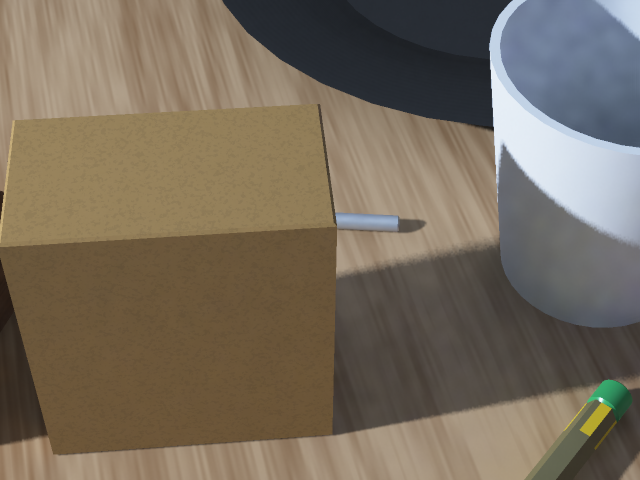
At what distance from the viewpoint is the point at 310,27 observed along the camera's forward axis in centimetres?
49.1

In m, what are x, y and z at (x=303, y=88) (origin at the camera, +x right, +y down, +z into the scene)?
(-0.006, -0.059, 0.482)

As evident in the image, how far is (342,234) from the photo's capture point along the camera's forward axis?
42.8 centimetres

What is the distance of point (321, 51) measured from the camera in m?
0.478

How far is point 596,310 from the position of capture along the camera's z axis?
39.2cm

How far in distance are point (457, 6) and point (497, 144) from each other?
0.153 meters

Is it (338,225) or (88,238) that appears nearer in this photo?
(88,238)

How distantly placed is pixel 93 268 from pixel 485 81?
0.695 ft

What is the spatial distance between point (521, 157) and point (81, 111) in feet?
0.624

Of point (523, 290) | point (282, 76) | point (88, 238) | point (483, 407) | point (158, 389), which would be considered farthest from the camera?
point (282, 76)

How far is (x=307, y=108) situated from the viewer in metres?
0.334

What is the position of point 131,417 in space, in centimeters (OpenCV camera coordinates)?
(-5.4, 5.1, 35.5)

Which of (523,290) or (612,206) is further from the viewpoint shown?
(523,290)

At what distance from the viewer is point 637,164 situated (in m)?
0.332

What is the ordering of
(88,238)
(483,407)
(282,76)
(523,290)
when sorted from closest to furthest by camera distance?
(88,238) < (483,407) < (523,290) < (282,76)

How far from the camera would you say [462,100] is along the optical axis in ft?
1.504

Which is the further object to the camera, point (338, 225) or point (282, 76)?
point (282, 76)

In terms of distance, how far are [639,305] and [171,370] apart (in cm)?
15.2

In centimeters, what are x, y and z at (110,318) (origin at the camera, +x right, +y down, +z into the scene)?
(-5.5, 2.1, 32.2)

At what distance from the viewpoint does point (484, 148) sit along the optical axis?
18.08 inches

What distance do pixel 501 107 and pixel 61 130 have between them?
12.5 cm

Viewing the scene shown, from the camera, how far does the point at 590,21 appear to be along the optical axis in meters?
0.394

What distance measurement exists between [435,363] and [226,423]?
0.072m
